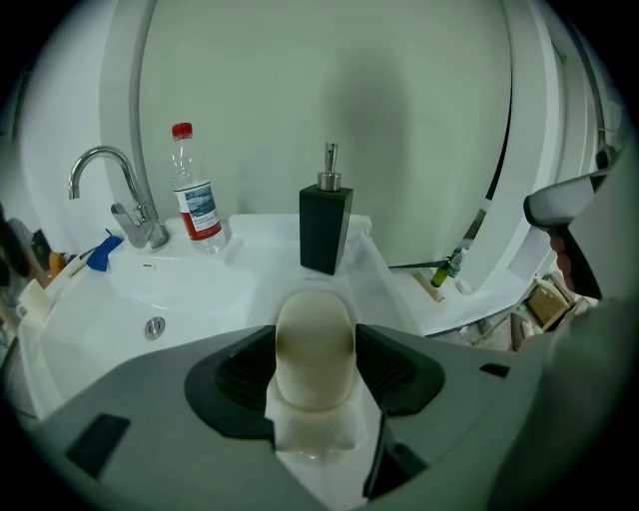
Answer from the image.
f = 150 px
Need depth of the black soap dispenser from the camera. Write 'N/A' for anything that's not in the picture.
Answer: 20.2 centimetres.
Locate the red-capped bottle with one point. Write 'N/A' for anything that's not in the picture.
Answer: (x=195, y=196)
